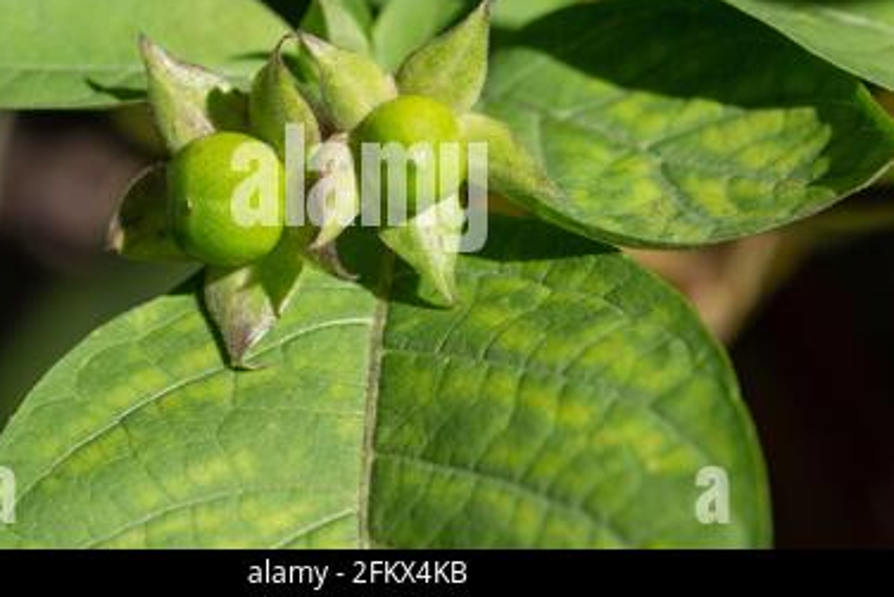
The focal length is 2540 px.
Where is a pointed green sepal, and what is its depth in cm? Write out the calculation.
Pixel: (253, 296)
Edge pixels: (222, 341), (298, 231)
Size in the image = sqrt((298 - 222)**2 + (341 - 231)**2) = 134 px
True size ~ 1.2 cm
Depth = focal length * true size / size in the image = 2540 * 1.2 / 134 = 22.7 cm
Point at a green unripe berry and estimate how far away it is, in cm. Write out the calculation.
Pixel: (227, 198)
Edge pixels: (224, 134), (229, 265)
Size in the image = sqrt((229 - 224)**2 + (265 - 134)**2) = 131 px
True size ~ 1.1 cm
Depth = focal length * true size / size in the image = 2540 * 1.1 / 131 = 21.3 cm
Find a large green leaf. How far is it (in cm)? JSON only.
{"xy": [398, 422], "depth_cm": 21.9}
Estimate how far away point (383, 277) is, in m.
0.231
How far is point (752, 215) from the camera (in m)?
0.218
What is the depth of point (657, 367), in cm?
21.1
